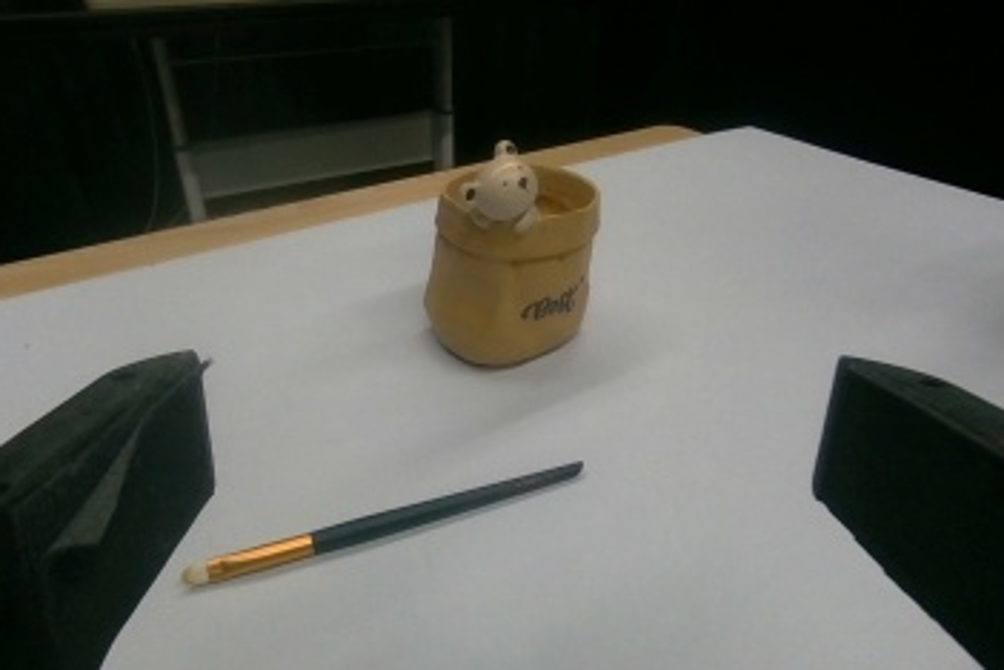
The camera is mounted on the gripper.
Input: What's the camera's distance to the thin brush at (381, 525)?
Output: 22.5 centimeters.
Input: What width must the gripper clear to close on the pot?
Output: 7.2 centimeters.
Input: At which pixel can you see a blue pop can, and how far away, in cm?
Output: Not visible.
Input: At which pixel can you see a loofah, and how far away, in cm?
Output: No loofah visible.
